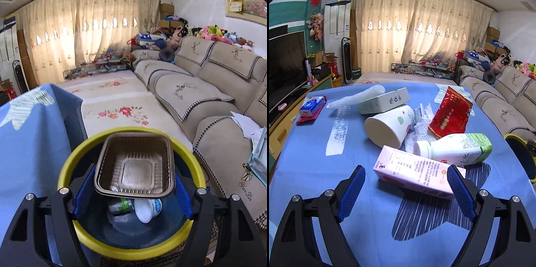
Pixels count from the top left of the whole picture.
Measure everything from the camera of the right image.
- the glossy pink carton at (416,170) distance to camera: 15.4 centimeters
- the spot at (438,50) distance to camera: 224.6 centimeters
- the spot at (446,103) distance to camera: 23.1 centimeters
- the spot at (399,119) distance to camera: 21.9 centimeters
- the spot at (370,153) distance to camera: 22.6 centimeters
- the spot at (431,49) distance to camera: 224.9 centimeters
